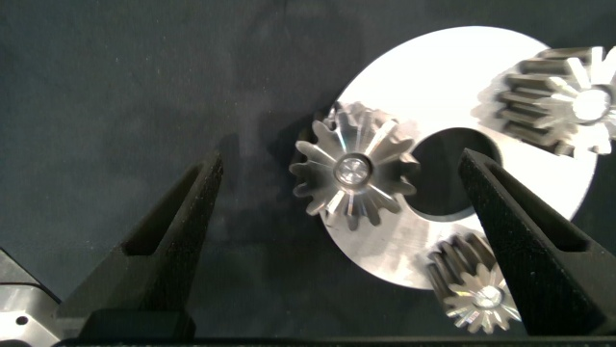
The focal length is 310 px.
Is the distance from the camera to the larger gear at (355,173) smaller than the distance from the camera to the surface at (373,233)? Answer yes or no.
yes
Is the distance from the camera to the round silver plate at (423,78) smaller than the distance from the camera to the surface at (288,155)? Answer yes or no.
yes
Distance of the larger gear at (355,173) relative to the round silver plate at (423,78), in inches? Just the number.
2.2
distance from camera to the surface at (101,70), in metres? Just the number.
0.153
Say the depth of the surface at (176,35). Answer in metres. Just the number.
0.146
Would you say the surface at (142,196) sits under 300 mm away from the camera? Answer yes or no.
yes
